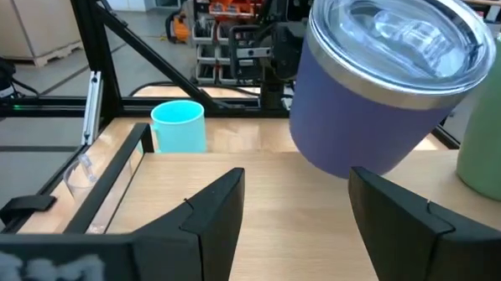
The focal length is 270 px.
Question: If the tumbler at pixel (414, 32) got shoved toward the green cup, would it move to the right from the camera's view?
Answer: yes

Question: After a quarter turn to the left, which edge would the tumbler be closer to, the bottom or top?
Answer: top

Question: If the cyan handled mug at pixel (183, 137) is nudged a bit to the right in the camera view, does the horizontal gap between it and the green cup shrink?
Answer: yes

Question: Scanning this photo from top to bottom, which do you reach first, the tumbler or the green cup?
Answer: the tumbler

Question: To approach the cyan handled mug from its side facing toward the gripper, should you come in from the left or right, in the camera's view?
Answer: right

